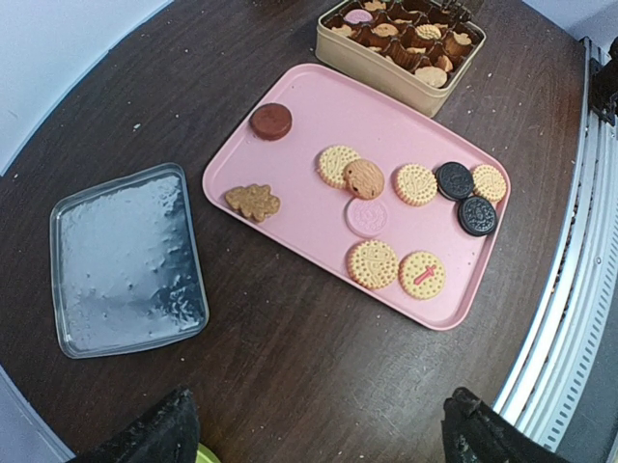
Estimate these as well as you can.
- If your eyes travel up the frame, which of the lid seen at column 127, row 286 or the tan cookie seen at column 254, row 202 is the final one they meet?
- The tan cookie.
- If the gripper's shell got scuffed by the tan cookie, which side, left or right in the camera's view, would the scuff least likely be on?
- Right.
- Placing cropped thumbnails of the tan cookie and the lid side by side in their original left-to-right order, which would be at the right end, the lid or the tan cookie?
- The tan cookie.
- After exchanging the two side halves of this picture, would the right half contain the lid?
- Yes.
